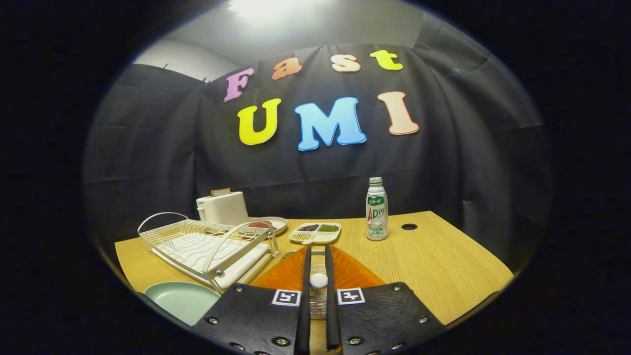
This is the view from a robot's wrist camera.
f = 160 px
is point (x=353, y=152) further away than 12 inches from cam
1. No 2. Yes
2.
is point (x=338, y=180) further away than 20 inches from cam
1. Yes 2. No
1.
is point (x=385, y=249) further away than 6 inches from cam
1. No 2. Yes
2.
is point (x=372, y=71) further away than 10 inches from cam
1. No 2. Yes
2.
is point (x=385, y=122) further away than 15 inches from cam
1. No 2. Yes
2.
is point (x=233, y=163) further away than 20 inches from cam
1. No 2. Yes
2.
